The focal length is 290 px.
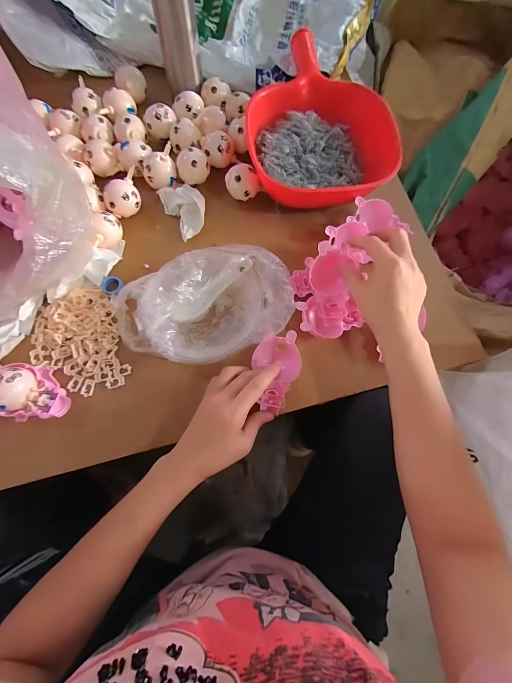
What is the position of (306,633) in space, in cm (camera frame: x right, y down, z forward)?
(3.3, 18.8, 18.8)

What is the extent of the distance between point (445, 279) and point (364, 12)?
495 mm

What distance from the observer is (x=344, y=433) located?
404 mm

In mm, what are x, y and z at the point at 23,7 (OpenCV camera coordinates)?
(-375, -538, 469)

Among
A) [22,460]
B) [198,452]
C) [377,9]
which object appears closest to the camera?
[198,452]

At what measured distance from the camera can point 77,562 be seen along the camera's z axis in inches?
10.58

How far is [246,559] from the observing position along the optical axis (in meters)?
0.355

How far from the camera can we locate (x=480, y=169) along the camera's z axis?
479 mm

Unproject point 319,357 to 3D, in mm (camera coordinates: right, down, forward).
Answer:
(86, 22, 394)

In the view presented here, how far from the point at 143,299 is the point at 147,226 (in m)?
0.147

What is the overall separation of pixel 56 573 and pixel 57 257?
0.325m

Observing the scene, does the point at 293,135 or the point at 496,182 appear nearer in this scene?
the point at 293,135

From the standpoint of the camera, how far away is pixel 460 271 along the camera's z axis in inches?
24.93

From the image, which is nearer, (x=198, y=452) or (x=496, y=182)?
(x=198, y=452)

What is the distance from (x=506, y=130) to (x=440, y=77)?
17.2 cm

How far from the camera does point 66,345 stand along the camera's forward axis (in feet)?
1.252

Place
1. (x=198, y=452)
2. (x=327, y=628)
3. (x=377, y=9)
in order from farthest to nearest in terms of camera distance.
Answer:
(x=377, y=9) → (x=198, y=452) → (x=327, y=628)

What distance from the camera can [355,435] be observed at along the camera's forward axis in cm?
40.1

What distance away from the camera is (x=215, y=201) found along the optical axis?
44.7 cm

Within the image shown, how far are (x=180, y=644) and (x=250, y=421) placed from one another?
18.8cm

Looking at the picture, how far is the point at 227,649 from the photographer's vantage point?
0.622 feet

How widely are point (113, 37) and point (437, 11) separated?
24.15 inches

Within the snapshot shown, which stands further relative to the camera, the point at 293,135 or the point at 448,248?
the point at 448,248
